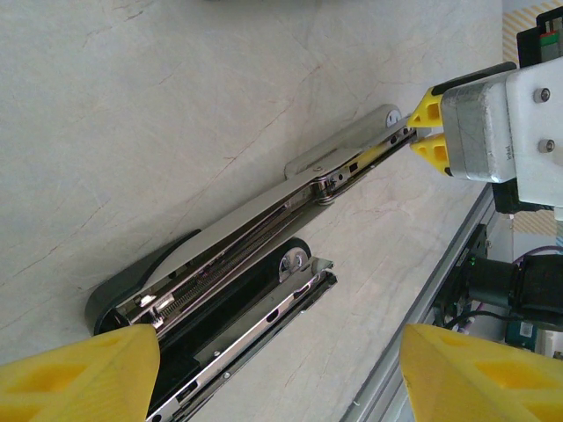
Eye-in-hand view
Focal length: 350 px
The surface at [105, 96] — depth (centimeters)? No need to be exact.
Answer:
14 centimeters
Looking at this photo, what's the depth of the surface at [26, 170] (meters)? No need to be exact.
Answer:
0.12 meters
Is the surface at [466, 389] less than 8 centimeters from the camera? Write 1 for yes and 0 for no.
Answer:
1
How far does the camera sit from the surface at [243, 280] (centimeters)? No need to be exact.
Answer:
20 centimeters
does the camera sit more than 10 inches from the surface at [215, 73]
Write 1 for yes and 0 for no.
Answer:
0
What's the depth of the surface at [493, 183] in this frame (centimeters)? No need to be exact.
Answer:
15 centimeters
